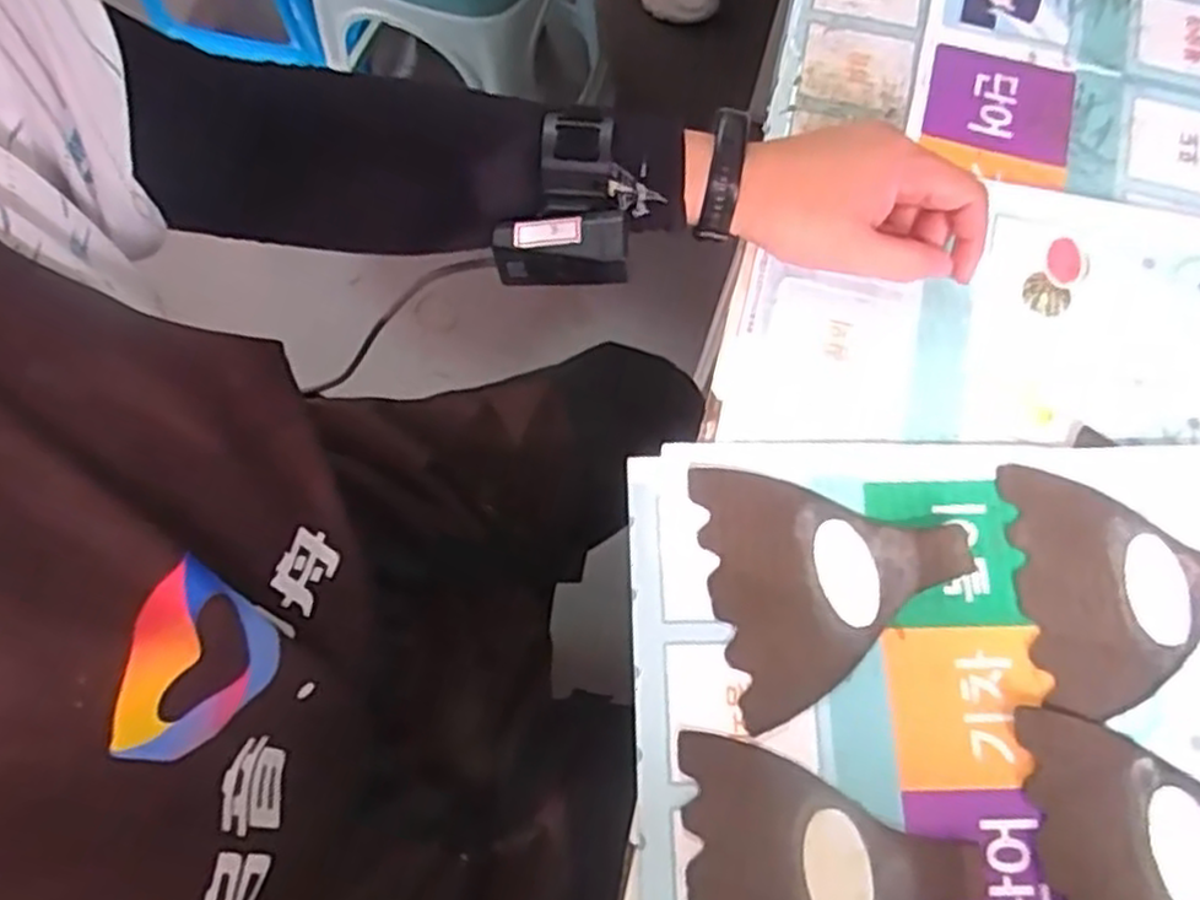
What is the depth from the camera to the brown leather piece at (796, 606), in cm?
41.2
